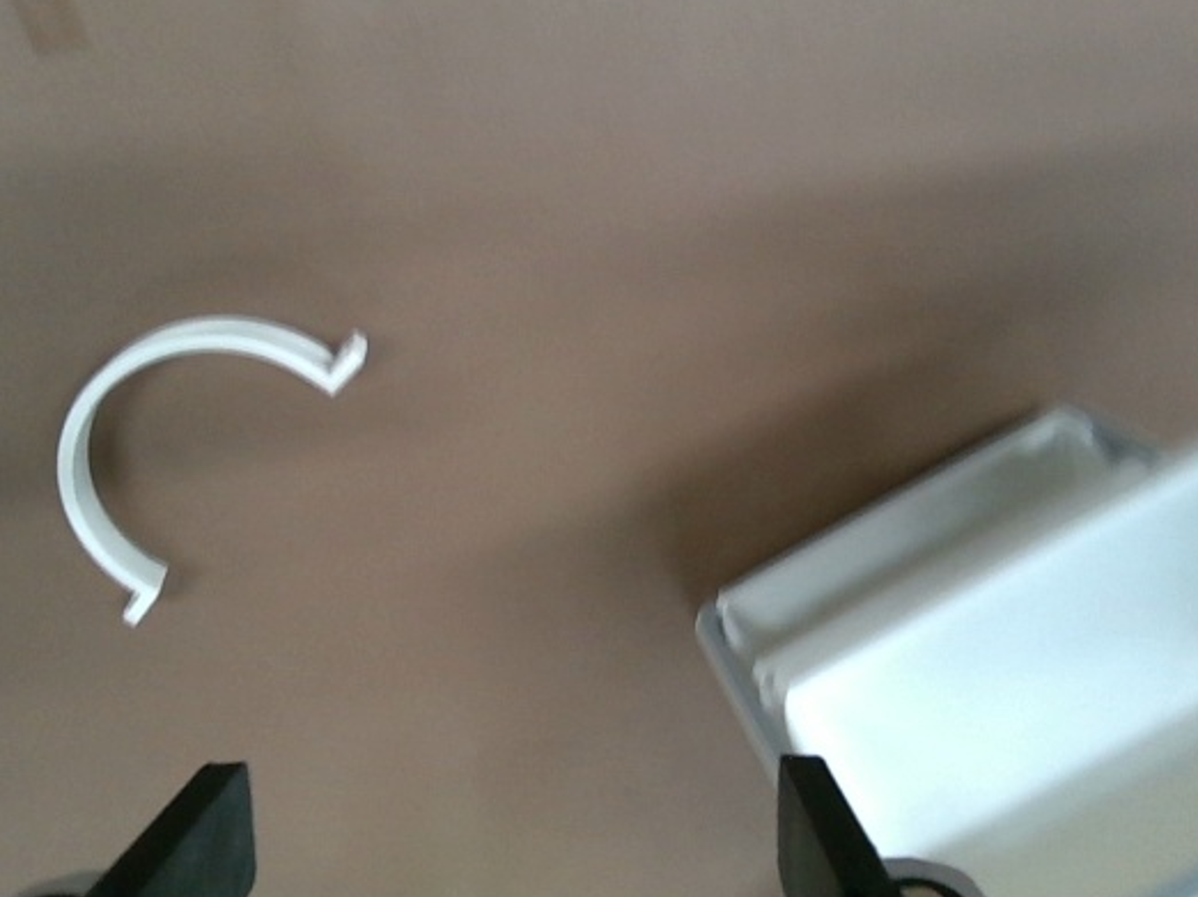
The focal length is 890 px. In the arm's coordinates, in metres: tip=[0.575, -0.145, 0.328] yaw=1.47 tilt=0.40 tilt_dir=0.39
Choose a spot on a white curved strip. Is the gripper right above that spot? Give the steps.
White curved strip: pixel (255, 338)
Going straight down, the gripper lands at: (428, 296)
Offset right in the image ≈ -0.085 m
Offset up in the image ≈ -0.012 m
Image right, in the arm's axes = (cos(yaw), sin(yaw)) = (cos(1.47), sin(1.47)) = (0.101, 0.995)
Image up, in the arm's axes = (-sin(yaw), cos(yaw)) = (-0.995, 0.101)
Move = offset right × image right + offset up × image up = -0.085 × (0.101, 0.995) + (-0.012) × (-0.995, 0.101) = (0.003, -0.086) m
Target = tip + move = (0.575, -0.145) + (0.003, -0.086) = (0.578, -0.231) m
Length of the move = √(0.003² + (-0.086)²) = 0.086 m
Lined up (within 0.02 m)? 0.086 ≥ 0.02, so no
